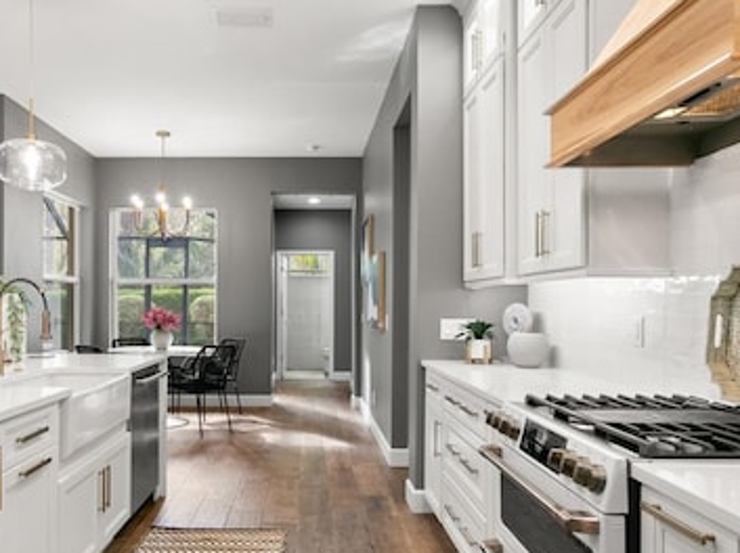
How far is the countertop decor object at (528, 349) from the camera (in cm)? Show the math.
Endpoints: (506, 349), (550, 349)
True size: about 22.0 cm
Size in pixels = 550 - 506 = 44 px
Focal length: about 690 px
Distance from the camera = focal length * true size / size in pixels = 690 * 22.0 / 44 = 345.0 cm
